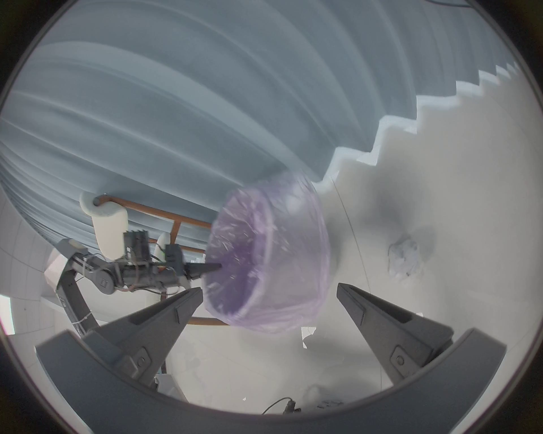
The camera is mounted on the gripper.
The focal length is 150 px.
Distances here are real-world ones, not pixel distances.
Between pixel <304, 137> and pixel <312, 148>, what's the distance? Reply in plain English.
The 3D distance between pixel <304, 137> and pixel <312, 148> comes to 0.047 m.
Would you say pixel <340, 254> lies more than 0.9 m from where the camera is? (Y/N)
N
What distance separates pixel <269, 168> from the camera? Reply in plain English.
Seen from the camera, pixel <269, 168> lies at a depth of 0.508 m.
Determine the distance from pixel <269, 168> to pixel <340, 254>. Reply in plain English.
Between pixel <269, 168> and pixel <340, 254>, the distance is 0.373 m.
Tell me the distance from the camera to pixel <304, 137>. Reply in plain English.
The distance from the camera to pixel <304, 137> is 0.388 m.
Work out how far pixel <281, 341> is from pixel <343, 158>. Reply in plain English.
Pixel <281, 341> and pixel <343, 158> sit about 0.731 m from each other.
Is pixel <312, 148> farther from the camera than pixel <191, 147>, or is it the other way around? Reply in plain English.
Comparing pixel <312, 148> with pixel <191, 147>, the object at greater depth is pixel <312, 148>.
